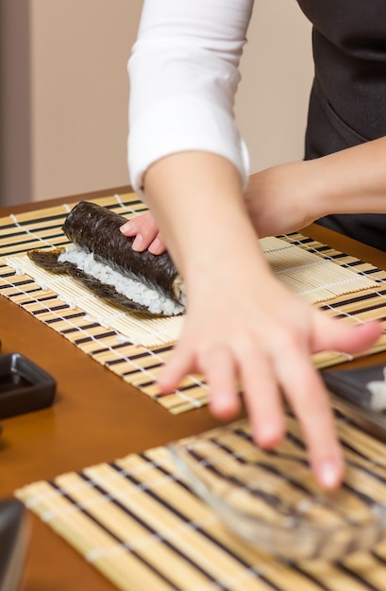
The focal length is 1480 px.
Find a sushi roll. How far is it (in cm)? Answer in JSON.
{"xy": [113, 263], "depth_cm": 156.8}
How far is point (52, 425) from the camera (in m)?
1.258
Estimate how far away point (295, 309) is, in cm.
114.2
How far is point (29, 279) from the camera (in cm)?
157.1
